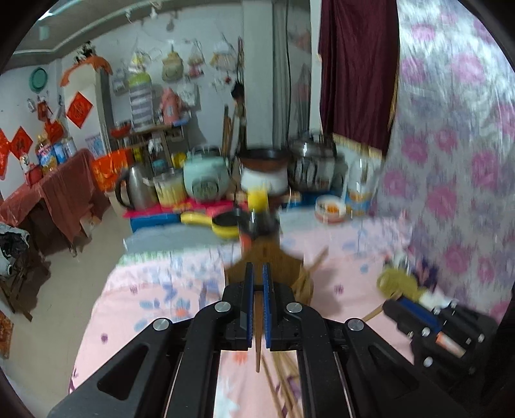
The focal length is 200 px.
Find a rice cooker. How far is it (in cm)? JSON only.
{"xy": [206, 176], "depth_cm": 80.3}
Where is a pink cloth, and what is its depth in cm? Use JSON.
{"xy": [172, 286], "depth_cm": 47.1}
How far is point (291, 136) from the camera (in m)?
2.115
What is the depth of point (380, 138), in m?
0.559
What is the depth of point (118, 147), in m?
1.677
